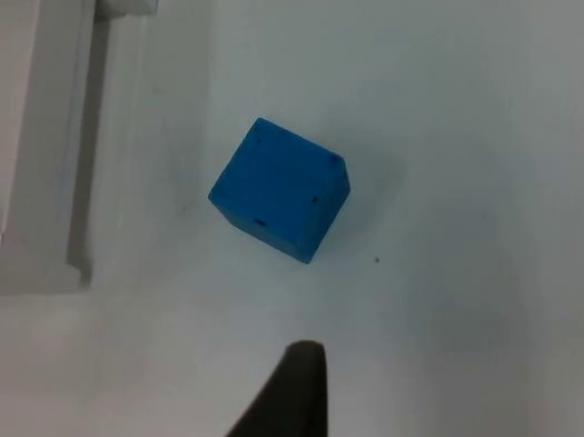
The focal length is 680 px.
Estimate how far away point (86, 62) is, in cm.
38.1
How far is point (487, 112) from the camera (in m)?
0.39
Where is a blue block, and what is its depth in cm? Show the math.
Position in the image: (283, 187)
Opposite edges: (230, 160), (334, 216)
Size in the image = sqrt((334 - 230)**2 + (216 - 160)**2) = 118 px
Actual size ~ 6.1 cm
Distance from the camera = focal length * actual size / size in the image = 680 * 6.1 / 118 = 35.2 cm
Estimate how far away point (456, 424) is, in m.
0.33
